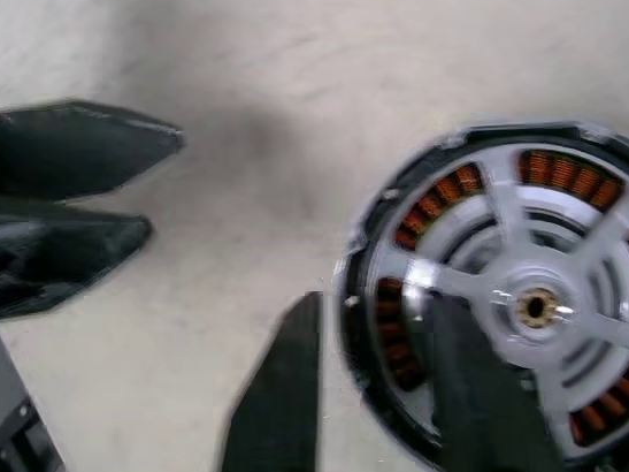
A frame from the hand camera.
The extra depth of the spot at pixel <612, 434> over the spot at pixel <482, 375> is 26 millimetres.
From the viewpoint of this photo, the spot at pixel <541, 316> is 99 millimetres away.
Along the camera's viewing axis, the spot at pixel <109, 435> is 143 millimetres out.
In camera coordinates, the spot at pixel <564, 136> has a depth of 99 millimetres.
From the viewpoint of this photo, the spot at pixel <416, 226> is 106 millimetres away.
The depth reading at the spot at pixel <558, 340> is 97 millimetres.
